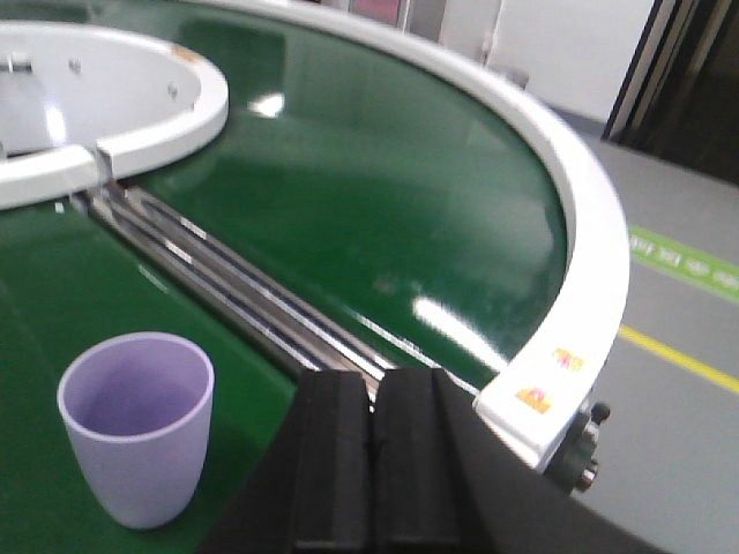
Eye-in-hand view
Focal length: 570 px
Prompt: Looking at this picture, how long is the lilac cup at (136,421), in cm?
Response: Probably 11.4 cm.

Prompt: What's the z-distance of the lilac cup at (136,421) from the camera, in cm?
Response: Close to 35.7 cm.

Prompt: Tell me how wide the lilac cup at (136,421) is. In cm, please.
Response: Something like 7.2 cm.

